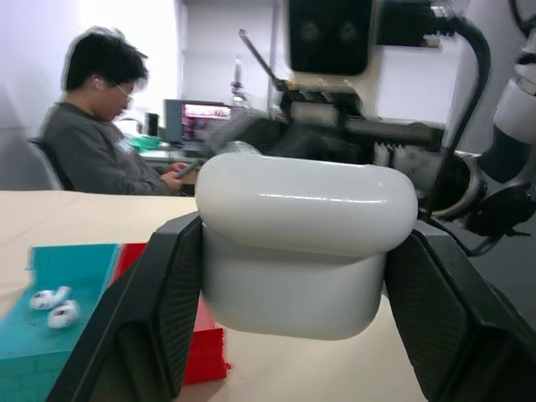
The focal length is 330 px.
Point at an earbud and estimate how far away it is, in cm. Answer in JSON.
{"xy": [62, 317], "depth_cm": 25.4}
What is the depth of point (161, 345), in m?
0.062
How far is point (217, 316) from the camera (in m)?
0.091
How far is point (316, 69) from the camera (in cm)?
15.2
